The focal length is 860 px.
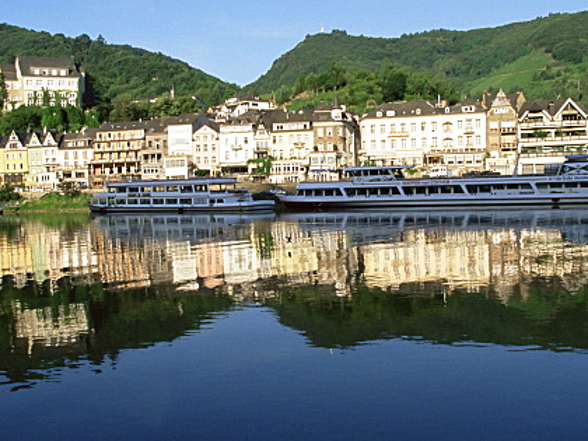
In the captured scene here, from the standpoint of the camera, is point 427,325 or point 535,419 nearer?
point 535,419

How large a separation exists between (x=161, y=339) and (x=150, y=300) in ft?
21.9

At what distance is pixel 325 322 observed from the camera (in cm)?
2297

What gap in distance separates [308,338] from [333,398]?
5.43m

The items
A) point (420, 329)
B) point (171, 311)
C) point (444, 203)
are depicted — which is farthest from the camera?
point (444, 203)

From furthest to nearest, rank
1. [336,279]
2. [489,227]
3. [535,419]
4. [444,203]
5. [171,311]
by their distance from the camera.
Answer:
1. [444,203]
2. [489,227]
3. [336,279]
4. [171,311]
5. [535,419]

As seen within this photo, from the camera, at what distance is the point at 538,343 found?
64.3 feet

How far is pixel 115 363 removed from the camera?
18957 millimetres

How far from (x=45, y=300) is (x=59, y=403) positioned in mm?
13369

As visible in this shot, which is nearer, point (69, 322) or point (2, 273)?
point (69, 322)

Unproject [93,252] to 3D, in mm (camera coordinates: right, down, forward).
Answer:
(-10790, 1749, 46009)

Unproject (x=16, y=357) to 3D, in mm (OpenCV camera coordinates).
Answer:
(-6423, 3178, 19755)

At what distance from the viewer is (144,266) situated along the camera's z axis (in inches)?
1506

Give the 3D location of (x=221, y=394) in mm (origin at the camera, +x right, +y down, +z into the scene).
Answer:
(-1348, 3235, 16053)

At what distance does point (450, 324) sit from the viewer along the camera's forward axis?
2218cm

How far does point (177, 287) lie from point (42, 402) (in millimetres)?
14984

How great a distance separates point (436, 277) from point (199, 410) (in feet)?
56.8

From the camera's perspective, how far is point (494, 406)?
1475cm

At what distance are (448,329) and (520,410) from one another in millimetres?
7029

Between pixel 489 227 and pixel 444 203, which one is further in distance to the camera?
pixel 444 203

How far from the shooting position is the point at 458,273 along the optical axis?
1253 inches

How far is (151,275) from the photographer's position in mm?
34942

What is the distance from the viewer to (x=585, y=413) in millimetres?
14241
